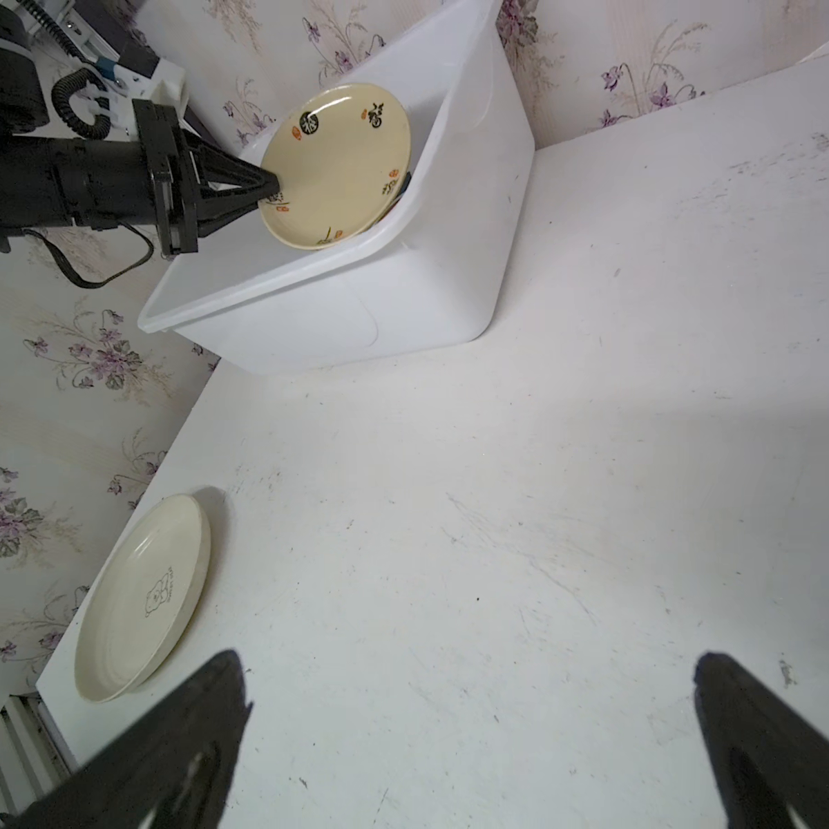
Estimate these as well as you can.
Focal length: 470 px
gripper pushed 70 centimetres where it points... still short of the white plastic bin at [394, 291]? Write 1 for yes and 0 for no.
0
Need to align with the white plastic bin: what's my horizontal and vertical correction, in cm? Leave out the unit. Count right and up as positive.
-5.6, 0.1
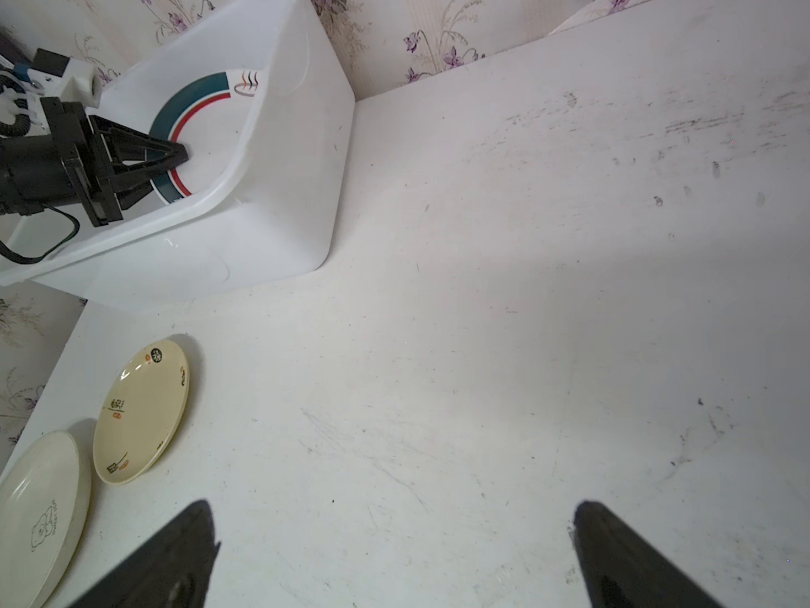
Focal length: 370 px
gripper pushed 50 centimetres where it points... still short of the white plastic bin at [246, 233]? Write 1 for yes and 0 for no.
0
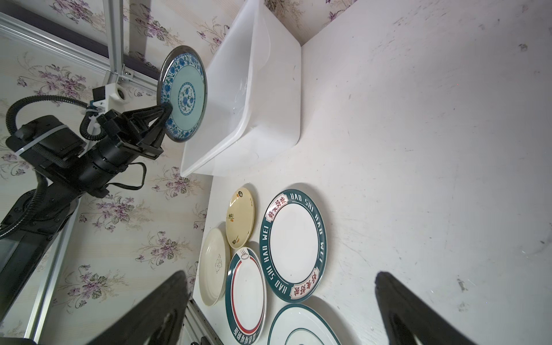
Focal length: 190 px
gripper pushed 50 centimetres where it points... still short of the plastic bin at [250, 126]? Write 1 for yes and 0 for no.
0
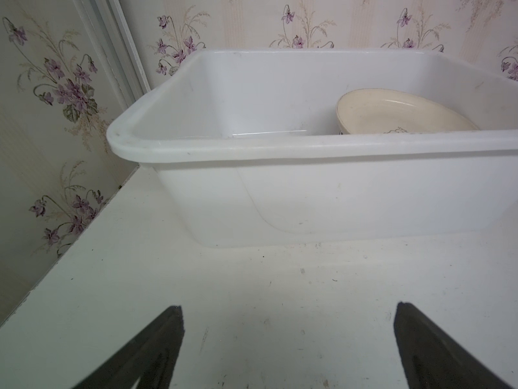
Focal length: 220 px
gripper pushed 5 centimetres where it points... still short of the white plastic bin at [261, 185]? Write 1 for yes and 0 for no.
1
